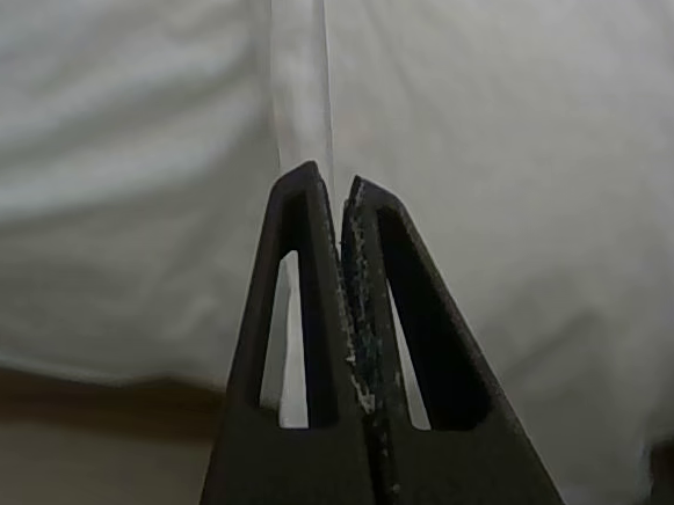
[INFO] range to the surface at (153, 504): 780 mm
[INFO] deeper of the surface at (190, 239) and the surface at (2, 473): the surface at (2, 473)
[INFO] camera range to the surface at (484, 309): 398 mm
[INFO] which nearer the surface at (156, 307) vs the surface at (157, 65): the surface at (157, 65)
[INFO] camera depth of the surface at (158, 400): 845 mm
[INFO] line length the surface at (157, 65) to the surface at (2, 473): 569 mm
